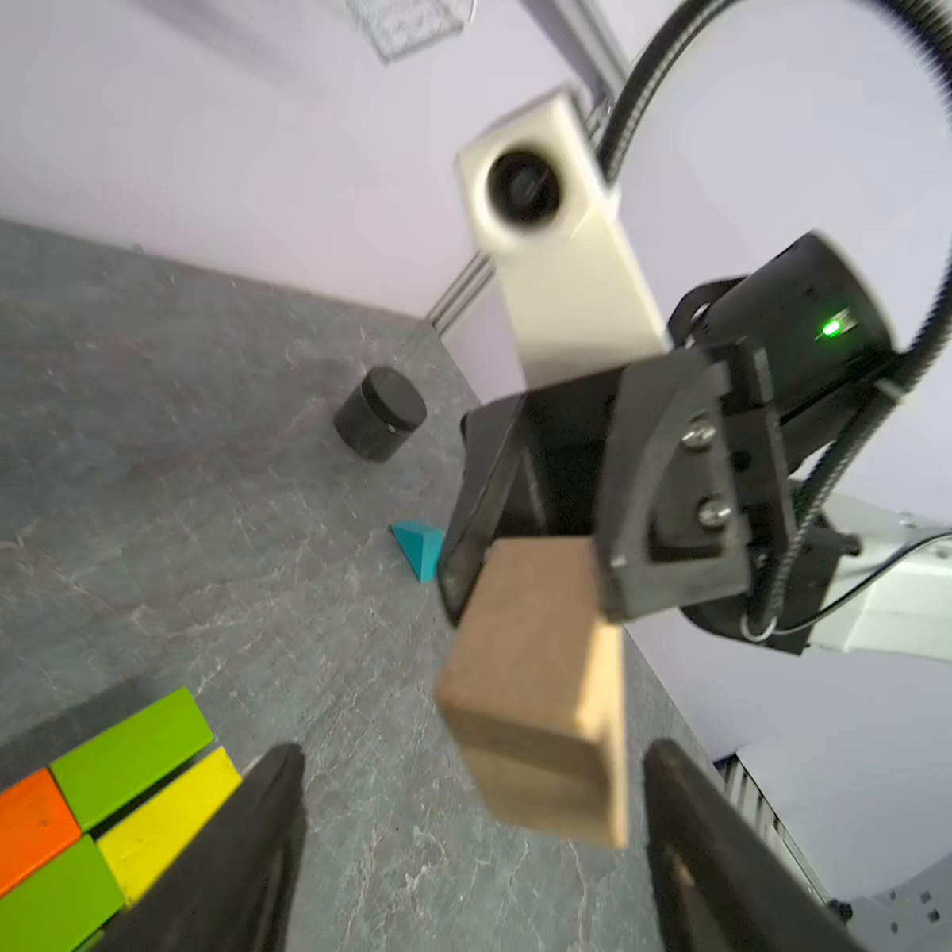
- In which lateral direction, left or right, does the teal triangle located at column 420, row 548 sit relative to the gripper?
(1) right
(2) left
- 2
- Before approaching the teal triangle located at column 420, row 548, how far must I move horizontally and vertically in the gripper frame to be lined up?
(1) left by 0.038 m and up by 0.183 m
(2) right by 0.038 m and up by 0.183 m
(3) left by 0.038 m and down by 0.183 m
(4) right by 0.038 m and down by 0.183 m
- 3
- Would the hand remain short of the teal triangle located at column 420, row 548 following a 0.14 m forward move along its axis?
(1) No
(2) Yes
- 2
